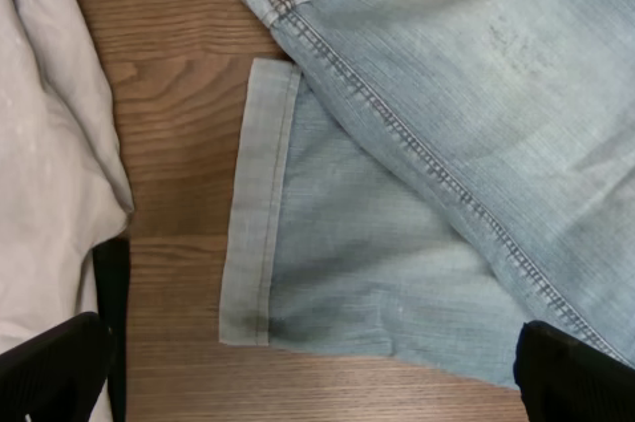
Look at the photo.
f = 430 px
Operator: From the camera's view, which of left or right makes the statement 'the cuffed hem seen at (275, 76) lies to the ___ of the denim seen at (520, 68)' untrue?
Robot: right
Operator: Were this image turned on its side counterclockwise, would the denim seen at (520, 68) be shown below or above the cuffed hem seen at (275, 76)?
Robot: above
